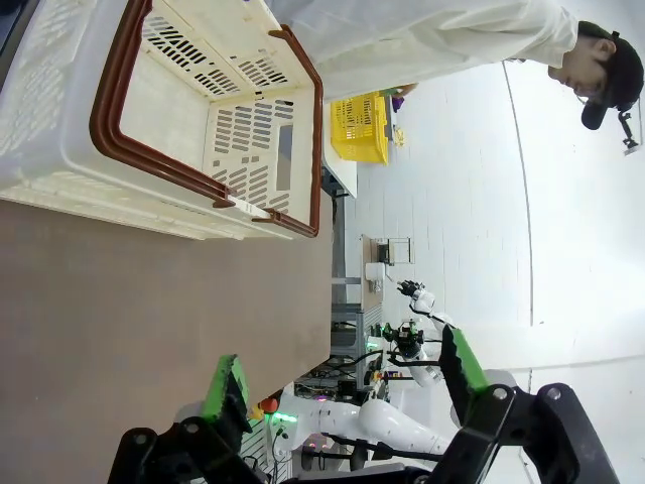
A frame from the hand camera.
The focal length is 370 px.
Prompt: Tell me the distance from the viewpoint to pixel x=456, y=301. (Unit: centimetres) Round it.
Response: It's roughly 425 cm from the lens.

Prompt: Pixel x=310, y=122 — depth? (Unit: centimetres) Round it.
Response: Somewhere near 52 cm.

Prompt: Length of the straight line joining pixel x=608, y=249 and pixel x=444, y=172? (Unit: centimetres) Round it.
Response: About 236 cm, straight-line.

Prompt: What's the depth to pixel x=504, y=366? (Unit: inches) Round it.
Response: Pixel x=504, y=366 sits about 156 in away.

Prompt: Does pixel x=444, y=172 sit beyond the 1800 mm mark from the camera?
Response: yes

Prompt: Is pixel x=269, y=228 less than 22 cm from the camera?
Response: no

